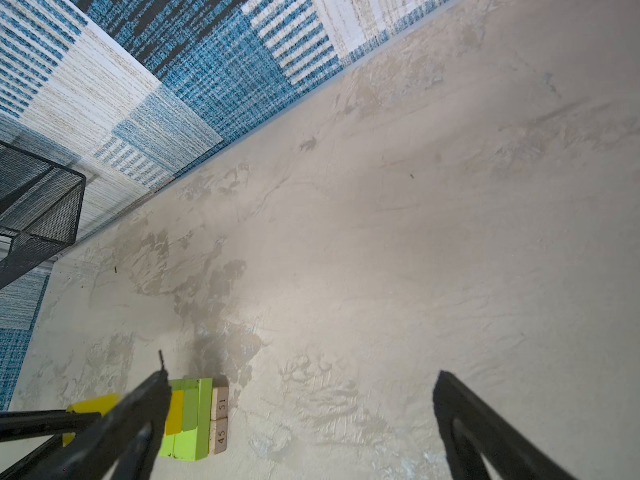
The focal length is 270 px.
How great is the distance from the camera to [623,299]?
0.163 m

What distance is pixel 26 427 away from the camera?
14.8cm

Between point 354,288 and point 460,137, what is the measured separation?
14.9 centimetres

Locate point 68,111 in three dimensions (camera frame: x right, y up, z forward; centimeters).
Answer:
(-35.8, 17.1, 35.8)

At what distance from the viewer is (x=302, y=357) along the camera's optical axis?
241mm

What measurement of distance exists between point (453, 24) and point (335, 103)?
13.1cm

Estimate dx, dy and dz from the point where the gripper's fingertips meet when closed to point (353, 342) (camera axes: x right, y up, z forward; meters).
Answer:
(0.034, -0.029, 0.129)

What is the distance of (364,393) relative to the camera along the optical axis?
208 millimetres

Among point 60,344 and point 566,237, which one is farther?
point 60,344

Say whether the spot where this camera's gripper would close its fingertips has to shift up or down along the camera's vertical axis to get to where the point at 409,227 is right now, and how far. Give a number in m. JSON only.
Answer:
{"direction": "up", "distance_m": 0.060}

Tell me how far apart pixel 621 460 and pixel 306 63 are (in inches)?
16.31

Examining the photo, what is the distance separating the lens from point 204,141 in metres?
0.432

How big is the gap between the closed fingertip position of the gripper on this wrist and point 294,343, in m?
0.160

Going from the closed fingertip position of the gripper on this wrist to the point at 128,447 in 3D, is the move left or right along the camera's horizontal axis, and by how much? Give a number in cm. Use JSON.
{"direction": "left", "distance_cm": 4.7}

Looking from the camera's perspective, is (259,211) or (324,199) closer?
(324,199)

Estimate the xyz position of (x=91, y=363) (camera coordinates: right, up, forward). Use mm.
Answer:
(-359, -182, 402)

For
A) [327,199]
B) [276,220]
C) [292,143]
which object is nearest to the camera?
[327,199]

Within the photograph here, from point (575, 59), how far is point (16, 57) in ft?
1.834

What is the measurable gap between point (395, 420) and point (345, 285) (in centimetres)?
9.8

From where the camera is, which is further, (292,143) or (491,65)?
(292,143)

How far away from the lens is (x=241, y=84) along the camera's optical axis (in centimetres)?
36.2

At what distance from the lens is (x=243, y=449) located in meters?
0.240

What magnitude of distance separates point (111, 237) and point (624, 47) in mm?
704

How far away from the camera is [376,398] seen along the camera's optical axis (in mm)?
204

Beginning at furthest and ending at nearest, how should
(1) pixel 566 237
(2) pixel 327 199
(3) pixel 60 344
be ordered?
(3) pixel 60 344 → (2) pixel 327 199 → (1) pixel 566 237

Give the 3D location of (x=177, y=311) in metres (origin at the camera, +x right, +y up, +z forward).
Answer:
(-0.187, -0.087, 0.341)

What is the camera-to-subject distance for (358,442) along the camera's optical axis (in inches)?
7.88
